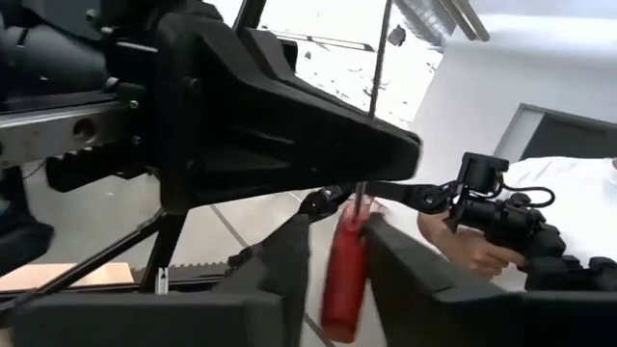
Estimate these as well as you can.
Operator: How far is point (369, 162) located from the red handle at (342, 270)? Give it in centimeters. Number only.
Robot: 4
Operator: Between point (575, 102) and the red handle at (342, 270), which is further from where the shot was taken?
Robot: point (575, 102)
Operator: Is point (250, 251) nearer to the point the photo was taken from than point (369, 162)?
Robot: no
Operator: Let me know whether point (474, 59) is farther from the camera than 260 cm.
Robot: yes
